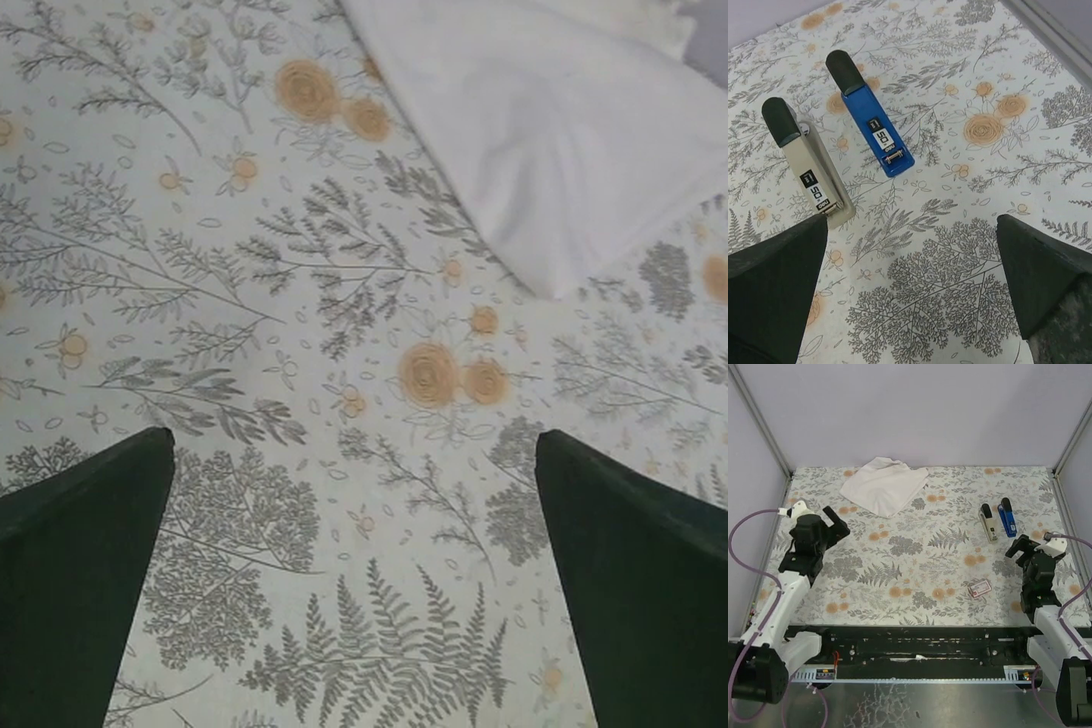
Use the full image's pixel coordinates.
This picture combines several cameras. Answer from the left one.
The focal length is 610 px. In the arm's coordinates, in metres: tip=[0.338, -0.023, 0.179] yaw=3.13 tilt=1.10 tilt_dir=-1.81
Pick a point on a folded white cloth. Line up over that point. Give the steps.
Folded white cloth: pixel (549, 124)
Where the gripper would land: (216, 455)
Gap right in the image: about 0.211 m
Gap up in the image: about 0.225 m
Image right, in the arm's axes = (cos(yaw), sin(yaw)) = (cos(3.13), sin(3.13)) = (-1.000, 0.012)
Image up, in the arm's axes = (-sin(yaw), cos(yaw)) = (-0.012, -1.000)
Move = gap right * image right + gap up * image up = 0.211 * (-1.000, 0.012) + 0.225 * (-0.012, -1.000) = (-0.214, -0.222) m
Goal = tip + move = (0.338, -0.023) + (-0.214, -0.222) = (0.124, -0.245) m
Distance to move = sqrt((-0.214)^2 + (-0.222)^2) = 0.308 m
Already lined up (within 0.02 m)? 0.308 >= 0.02, so no
